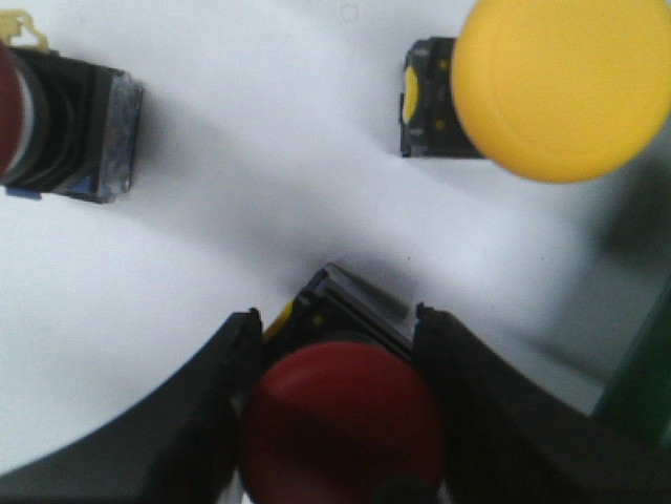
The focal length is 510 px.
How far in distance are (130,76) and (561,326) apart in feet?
0.52

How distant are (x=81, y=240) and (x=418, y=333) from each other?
0.351 ft

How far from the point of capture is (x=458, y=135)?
123 mm

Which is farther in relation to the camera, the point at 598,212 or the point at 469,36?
the point at 598,212

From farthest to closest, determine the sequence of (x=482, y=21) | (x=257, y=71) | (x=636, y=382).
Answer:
(x=257, y=71) > (x=636, y=382) > (x=482, y=21)

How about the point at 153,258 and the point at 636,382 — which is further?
the point at 153,258

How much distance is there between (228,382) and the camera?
9.5 centimetres

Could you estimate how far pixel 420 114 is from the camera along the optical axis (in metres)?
0.12

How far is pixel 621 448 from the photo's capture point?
0.07m

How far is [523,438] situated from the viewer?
2.78 inches

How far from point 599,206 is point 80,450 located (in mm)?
158

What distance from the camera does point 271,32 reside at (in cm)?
15.5

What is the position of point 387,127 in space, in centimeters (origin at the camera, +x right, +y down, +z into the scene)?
(1.6, -3.1, 16.0)

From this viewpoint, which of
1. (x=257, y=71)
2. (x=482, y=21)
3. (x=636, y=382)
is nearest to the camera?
(x=482, y=21)

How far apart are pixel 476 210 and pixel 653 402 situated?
0.248 ft

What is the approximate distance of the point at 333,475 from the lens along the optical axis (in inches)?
3.54

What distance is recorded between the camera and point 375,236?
16.4 cm

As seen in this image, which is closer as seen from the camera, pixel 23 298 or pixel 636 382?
pixel 636 382

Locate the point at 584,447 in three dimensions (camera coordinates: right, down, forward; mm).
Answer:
(32, 28, 67)

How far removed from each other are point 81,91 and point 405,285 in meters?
0.11

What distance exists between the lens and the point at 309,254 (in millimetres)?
163

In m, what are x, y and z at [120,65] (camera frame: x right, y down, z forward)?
(-0.064, -0.049, 0.154)

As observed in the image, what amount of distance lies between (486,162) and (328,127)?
2.02 inches
